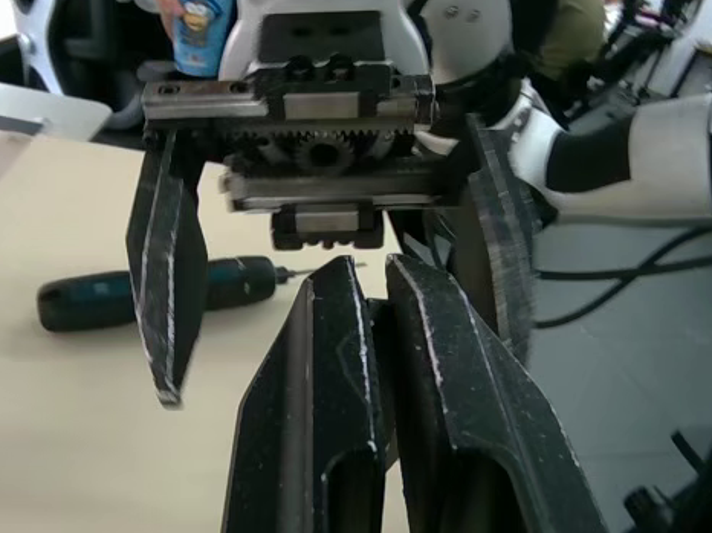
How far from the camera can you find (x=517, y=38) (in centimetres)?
30.5

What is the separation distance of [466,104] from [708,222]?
5.39 inches

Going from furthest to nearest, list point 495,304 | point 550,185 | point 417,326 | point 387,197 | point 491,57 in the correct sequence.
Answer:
point 550,185 → point 491,57 → point 387,197 → point 495,304 → point 417,326

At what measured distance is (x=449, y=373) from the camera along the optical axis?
0.066 meters

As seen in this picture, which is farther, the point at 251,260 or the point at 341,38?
the point at 251,260

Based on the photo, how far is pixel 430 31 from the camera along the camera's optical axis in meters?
0.257

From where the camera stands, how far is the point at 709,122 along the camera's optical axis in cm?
29.6

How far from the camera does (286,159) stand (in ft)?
0.517

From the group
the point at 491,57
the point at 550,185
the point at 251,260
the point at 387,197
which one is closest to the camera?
the point at 387,197

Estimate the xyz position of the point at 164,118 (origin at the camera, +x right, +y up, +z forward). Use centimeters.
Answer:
(-4.8, 3.7, 14.6)

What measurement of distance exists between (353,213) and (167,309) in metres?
0.062

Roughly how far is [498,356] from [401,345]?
0.49 inches

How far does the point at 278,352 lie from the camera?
0.074 meters

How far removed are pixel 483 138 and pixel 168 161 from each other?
0.252 ft

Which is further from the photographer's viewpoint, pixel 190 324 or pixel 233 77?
pixel 233 77

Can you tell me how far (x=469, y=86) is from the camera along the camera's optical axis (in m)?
0.295

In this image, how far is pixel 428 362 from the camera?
68mm

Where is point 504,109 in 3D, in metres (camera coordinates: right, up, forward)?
(0.078, 0.083, 0.316)

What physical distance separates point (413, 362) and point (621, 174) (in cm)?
29.3

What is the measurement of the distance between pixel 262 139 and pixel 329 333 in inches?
3.67

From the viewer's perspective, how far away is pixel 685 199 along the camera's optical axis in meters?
0.310

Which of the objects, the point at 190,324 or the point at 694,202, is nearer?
the point at 190,324

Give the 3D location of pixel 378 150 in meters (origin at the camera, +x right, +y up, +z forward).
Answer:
(0.006, 0.031, 0.158)
